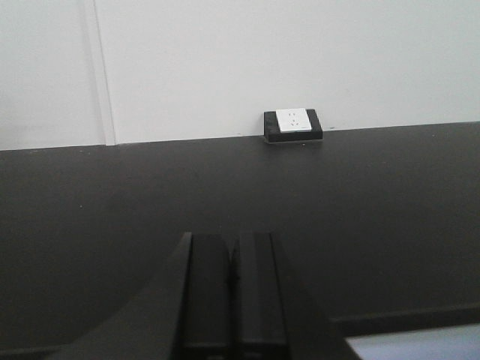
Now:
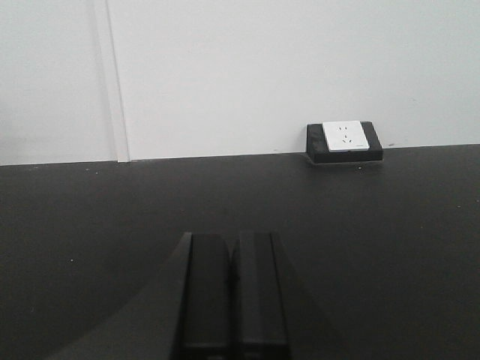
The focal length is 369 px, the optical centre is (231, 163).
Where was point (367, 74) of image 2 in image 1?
[310, 70]
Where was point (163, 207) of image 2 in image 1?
[147, 174]
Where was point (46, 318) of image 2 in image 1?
[69, 236]
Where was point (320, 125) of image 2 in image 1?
[274, 112]
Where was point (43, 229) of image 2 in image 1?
[54, 190]
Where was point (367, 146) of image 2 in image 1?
[310, 128]
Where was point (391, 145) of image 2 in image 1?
[331, 128]
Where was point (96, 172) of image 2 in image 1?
[88, 153]
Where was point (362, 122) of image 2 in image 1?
[307, 109]
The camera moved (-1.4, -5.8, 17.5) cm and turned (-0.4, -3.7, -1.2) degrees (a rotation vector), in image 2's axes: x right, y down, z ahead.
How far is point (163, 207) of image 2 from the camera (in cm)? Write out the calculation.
Same point in image 1: (147, 174)
Lens distortion: small
With the camera's turn undone = (147, 174) rotated by (0.4, 3.7, 1.2) degrees = (172, 170)
Parallax in y = 170 - 207 = -37 px
Pixels from centre = 170 - 163 = 7 px
Depth = (focal length * move down - pixels from centre * move ahead) / parallax = (369 * (-5.8) - 7 * 17.5) / (-37) = (-2140.2 - 122.5) / (-37) = -2262.7 / (-37) = 61.2 cm
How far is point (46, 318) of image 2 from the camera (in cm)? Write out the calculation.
Same point in image 1: (69, 236)
Lens distortion: small
With the camera's turn undone = (69, 236) rotated by (0.4, 3.7, 1.2) degrees = (95, 228)
Parallax in y = 228 - 318 = -90 px
Pixels from centre = 228 - 163 = 65 px
Depth = (focal length * move down - pixels from centre * move ahead) / parallax = (369 * (-5.8) - 65 * 17.5) / (-90) = (-2140.2 - 1137.5) / (-90) = -3277.7 / (-90) = 36.4 cm
